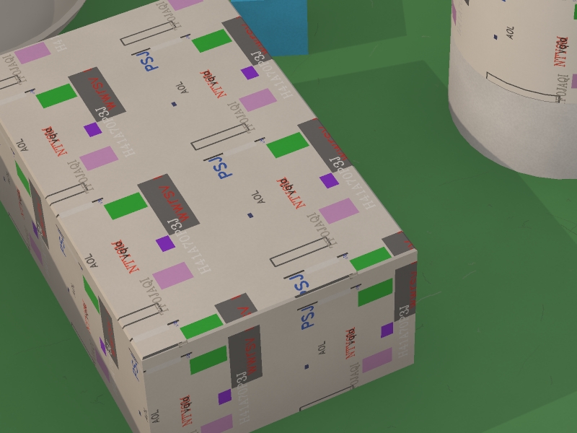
How far from the camera would you say the point at <368, 278> is?
Options: 31 centimetres | 144 centimetres | 14 centimetres | 67 centimetres
67 centimetres
What's the depth of the point at <164, 426> in this frame?
Options: 67 centimetres | 34 centimetres | 134 centimetres
67 centimetres
Tell me the distance from the viewpoint to the point at <90, 261>.
Options: 247 centimetres | 67 centimetres | 129 centimetres
67 centimetres
Is the point at <216, 413> or is the point at <299, 5> the farther one from the camera?
Options: the point at <299, 5> | the point at <216, 413>
the point at <299, 5>
The point at <1, 9> — depth?
Options: 56 centimetres | 84 centimetres
84 centimetres
